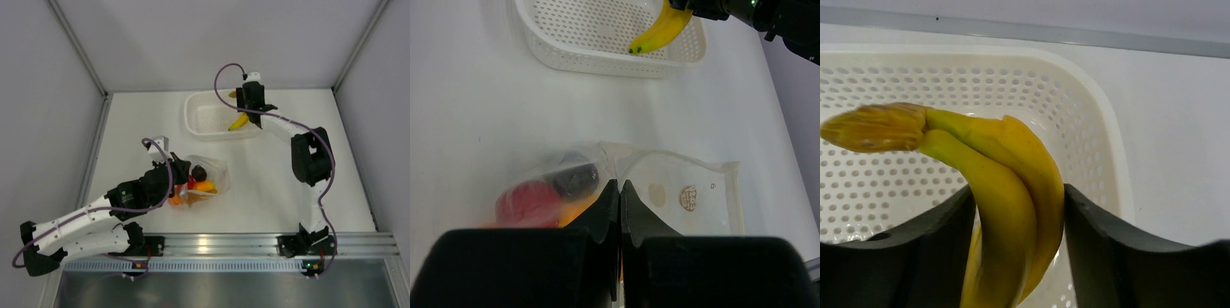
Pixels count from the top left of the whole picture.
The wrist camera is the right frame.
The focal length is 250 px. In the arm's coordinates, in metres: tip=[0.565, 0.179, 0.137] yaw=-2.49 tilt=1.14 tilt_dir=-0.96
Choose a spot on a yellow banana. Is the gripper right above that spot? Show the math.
Yellow banana: pixel (1006, 186)
Going straight down, the gripper lands at: (1018, 190)
Error right in the image ≈ -0.007 m
Error up in the image ≈ -0.003 m
Image right, in the arm's axes = (cos(yaw), sin(yaw)) = (cos(-2.49), sin(-2.49)) = (-0.795, -0.606)
Image up, in the arm's axes = (-sin(yaw), cos(yaw)) = (0.606, -0.795)
Move = error right · image right + error up · image up = -0.007 · (-0.795, -0.606) + (-0.003) · (0.606, -0.795) = (0.004, 0.007) m
Goal = tip + move = (0.565, 0.179) + (0.004, 0.007) = (0.569, 0.186) m
Length of the move = √(0.004² + 0.007²) = 0.008 m
Lined up (within 0.02 m)? 0.008 < 0.02, so yes
